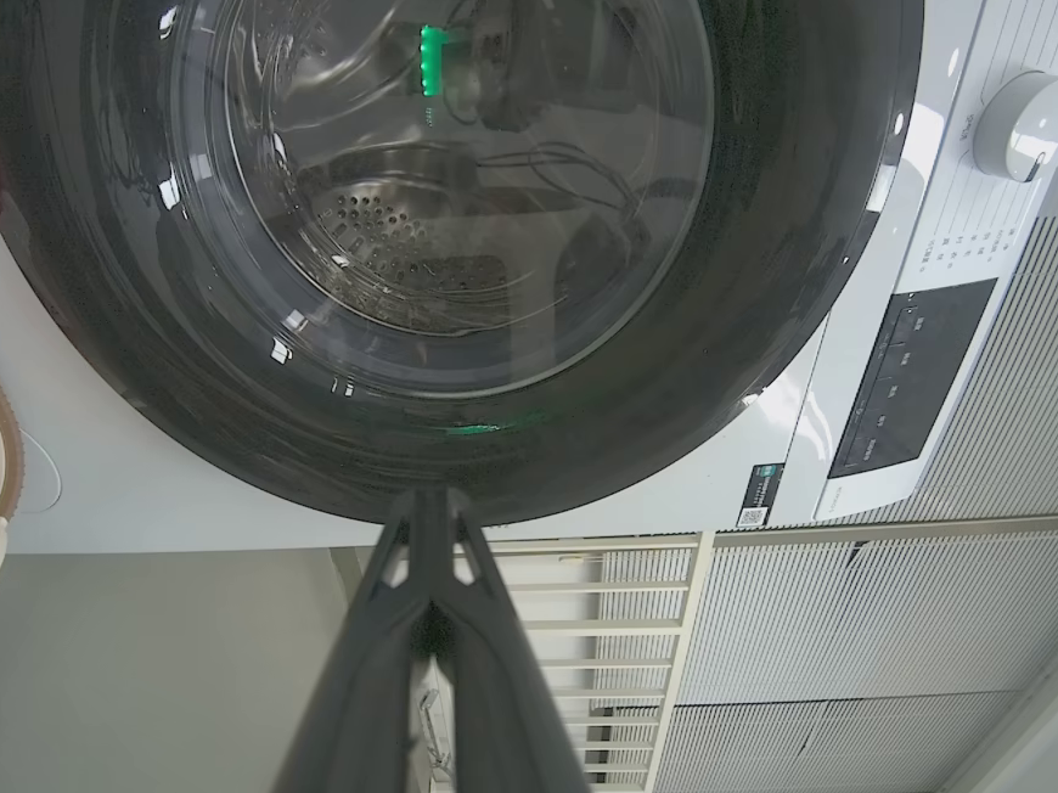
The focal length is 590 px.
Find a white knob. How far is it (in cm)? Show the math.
Pixel: (1035, 116)
Opposite edges: (1017, 180), (1045, 73)
Span in the image = sqrt((1045 - 1017)^2 + (180 - 73)^2) = 111 px
Actual span: about 5.2 cm
Distance = focal length * actual span / span in the image = 590 * 5.2 / 111 = 27.6 cm
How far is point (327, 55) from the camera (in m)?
0.325
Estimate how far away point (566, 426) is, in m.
0.411
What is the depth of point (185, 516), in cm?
46.1
